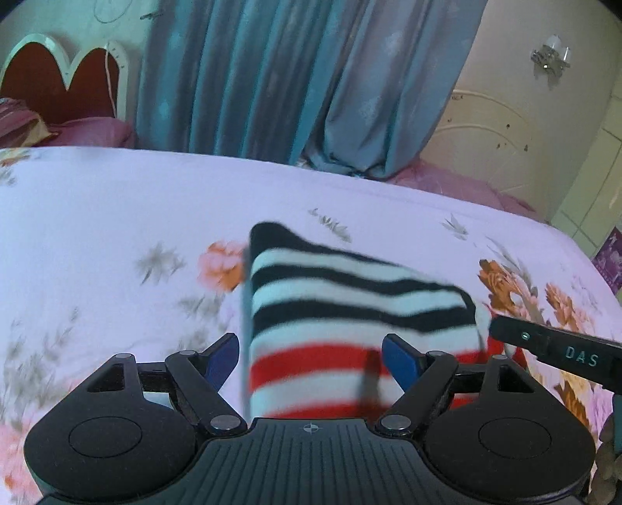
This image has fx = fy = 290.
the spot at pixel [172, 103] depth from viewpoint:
110.6 centimeters
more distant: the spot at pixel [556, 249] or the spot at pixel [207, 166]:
the spot at pixel [556, 249]
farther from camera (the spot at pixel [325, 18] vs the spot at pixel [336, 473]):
the spot at pixel [325, 18]
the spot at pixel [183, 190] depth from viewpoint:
31.1 centimeters
